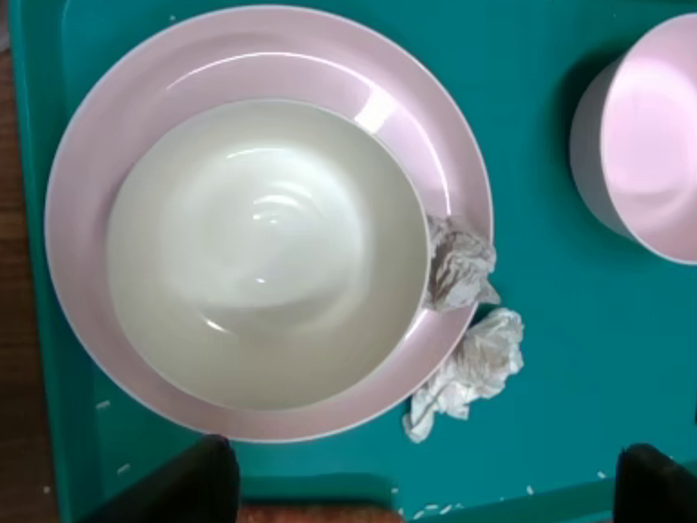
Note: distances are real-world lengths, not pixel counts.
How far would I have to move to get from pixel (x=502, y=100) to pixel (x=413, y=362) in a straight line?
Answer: ~13.7 cm
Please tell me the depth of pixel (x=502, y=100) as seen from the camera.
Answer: ~28.7 cm
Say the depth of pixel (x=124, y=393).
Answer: ~27.3 cm
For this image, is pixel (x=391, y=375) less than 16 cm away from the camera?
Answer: No
